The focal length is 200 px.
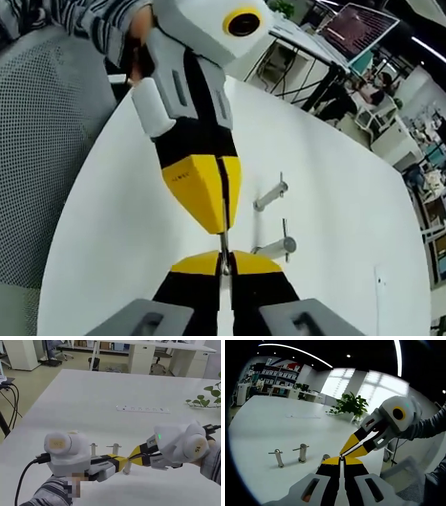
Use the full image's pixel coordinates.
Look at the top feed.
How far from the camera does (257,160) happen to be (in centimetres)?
35.1

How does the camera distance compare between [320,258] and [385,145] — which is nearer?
[320,258]

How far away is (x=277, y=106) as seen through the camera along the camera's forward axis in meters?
0.497

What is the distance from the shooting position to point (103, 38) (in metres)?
0.134

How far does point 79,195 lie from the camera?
0.647 feet

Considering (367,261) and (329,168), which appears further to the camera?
(329,168)

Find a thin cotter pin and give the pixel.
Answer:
[225, 248]

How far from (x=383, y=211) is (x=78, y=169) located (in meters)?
0.747

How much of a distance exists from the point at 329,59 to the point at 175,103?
0.515 metres

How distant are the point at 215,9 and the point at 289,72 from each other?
219.0 cm

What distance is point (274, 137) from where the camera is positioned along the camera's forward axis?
1.347 ft

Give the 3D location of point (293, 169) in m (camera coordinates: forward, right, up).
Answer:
(0.377, 0.138, -0.004)

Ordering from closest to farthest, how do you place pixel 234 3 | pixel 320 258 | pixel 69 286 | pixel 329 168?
pixel 234 3, pixel 69 286, pixel 320 258, pixel 329 168

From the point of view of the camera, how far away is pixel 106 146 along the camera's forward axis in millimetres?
247

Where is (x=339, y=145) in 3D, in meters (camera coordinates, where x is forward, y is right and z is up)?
(0.534, 0.351, 0.063)

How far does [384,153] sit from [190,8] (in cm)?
355.2

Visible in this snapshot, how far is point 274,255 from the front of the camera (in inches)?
8.29

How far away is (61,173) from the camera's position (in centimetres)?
20.7
